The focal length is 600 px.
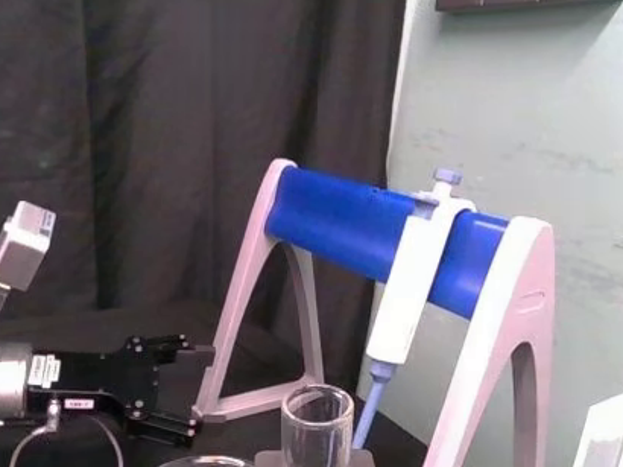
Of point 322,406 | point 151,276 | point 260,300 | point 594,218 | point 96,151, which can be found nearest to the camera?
point 322,406

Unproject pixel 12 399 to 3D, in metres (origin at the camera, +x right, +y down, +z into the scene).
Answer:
(-0.217, 0.120, 0.413)

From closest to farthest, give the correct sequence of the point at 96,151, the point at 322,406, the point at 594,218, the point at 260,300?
1. the point at 322,406
2. the point at 594,218
3. the point at 96,151
4. the point at 260,300

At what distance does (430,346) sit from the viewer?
1.027 m

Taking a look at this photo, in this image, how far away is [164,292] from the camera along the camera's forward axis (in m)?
0.967

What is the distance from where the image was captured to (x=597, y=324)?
2.582ft

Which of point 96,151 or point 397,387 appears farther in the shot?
point 397,387

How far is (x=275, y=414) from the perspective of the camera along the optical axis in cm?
66.1

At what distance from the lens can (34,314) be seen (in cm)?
85.2

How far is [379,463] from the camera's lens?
23.68 inches

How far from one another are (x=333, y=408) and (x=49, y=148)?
2.529ft

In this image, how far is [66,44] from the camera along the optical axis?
77.4 centimetres

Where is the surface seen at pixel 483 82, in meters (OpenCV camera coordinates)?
(0.248, -0.217, 0.903)

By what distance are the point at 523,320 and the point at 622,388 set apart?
469 mm

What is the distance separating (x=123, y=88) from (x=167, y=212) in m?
0.195

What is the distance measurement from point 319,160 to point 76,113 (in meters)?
0.397

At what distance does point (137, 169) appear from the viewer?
887 millimetres

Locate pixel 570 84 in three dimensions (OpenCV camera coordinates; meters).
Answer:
(0.328, -0.188, 0.799)

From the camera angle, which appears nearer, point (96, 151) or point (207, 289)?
point (96, 151)

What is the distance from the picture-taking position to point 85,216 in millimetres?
851

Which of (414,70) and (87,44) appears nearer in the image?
(87,44)

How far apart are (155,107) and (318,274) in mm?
400

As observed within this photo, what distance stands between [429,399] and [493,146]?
44.0 centimetres
